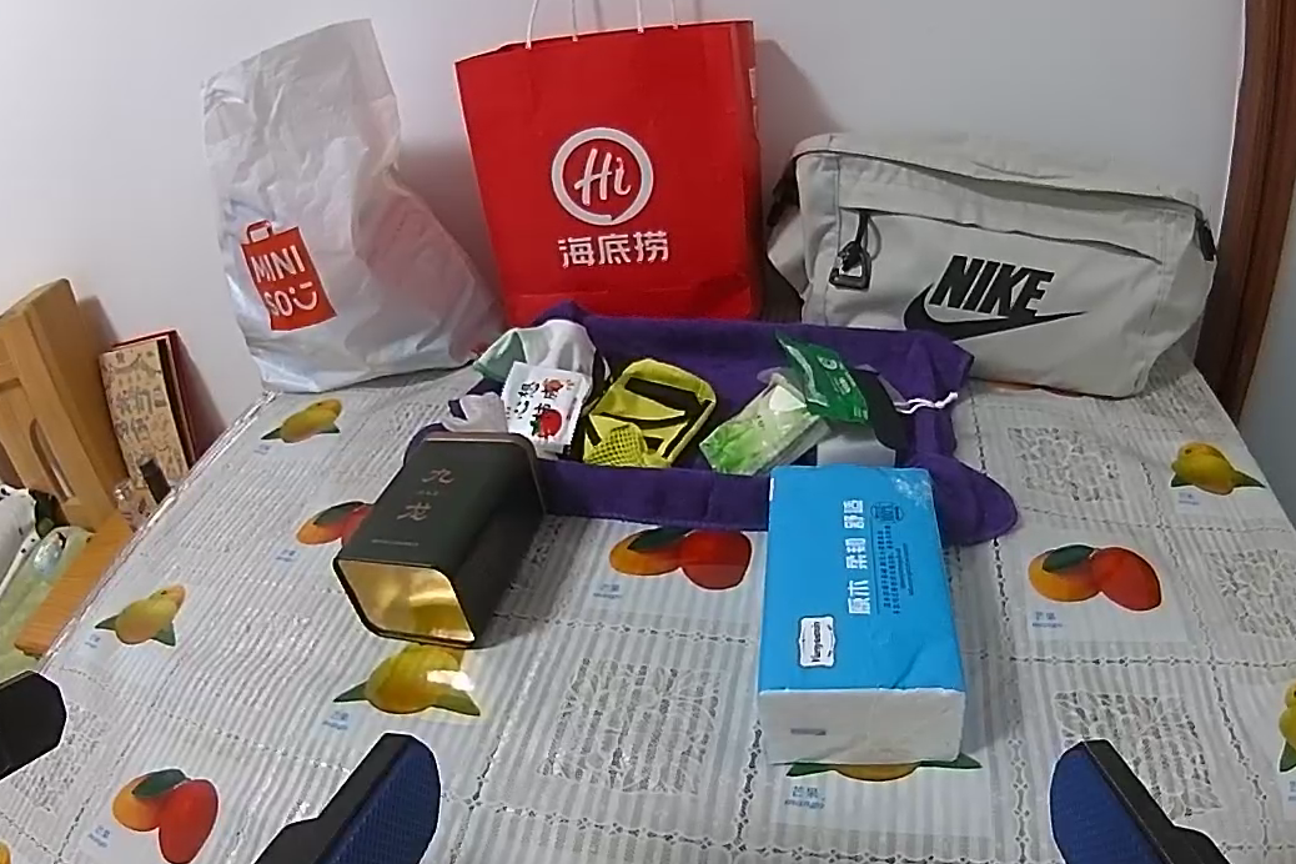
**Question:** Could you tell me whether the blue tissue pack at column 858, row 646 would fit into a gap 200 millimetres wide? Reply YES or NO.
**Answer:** YES

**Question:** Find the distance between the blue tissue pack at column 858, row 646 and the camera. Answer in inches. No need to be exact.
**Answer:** Approximately 12 inches.

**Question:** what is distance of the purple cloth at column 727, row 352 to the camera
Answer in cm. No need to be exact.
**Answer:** That's 61 centimetres.

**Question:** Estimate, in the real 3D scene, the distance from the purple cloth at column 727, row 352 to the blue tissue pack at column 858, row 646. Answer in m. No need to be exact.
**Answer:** They're about 0.36 metres apart.

